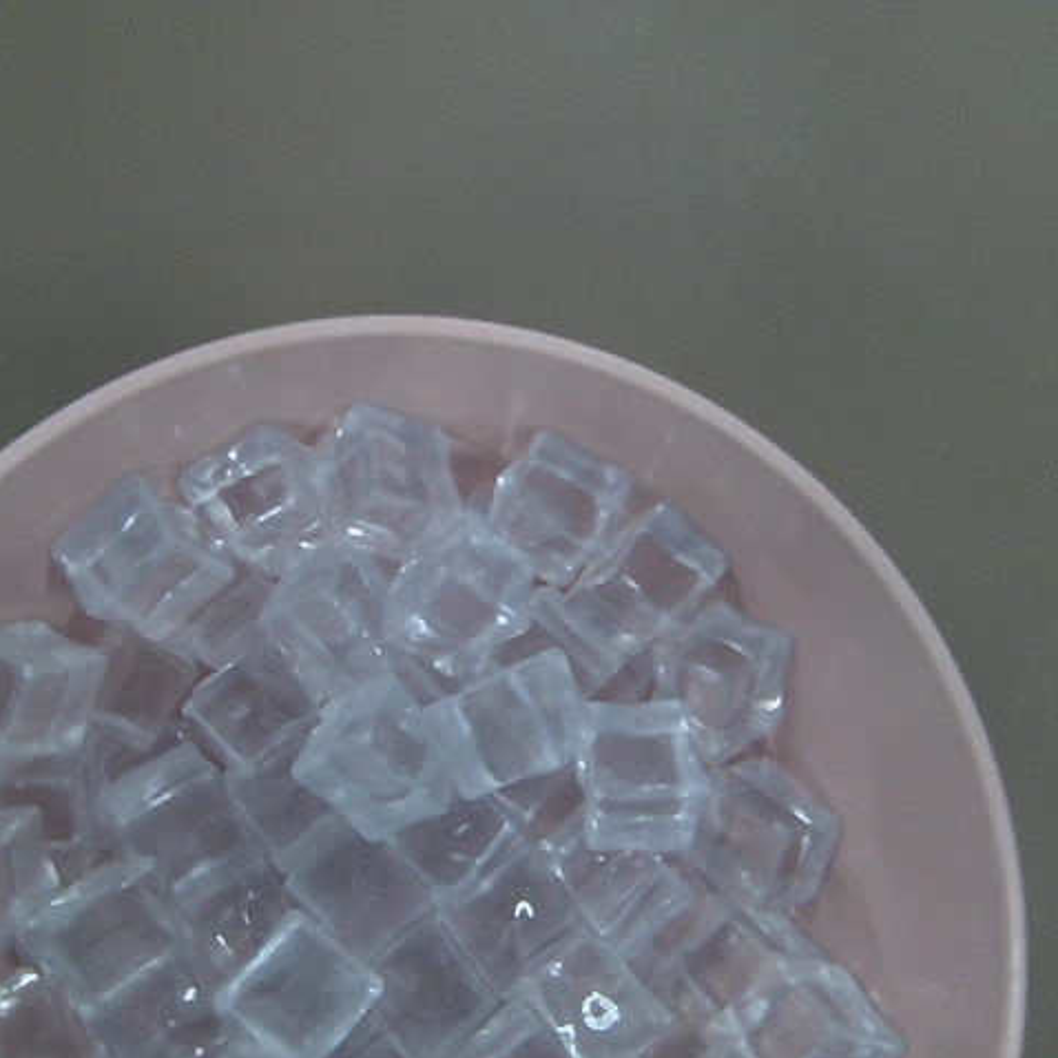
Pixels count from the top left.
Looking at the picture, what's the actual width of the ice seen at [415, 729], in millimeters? Close to 26 millimeters.
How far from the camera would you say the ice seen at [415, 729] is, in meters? 0.201 meters.
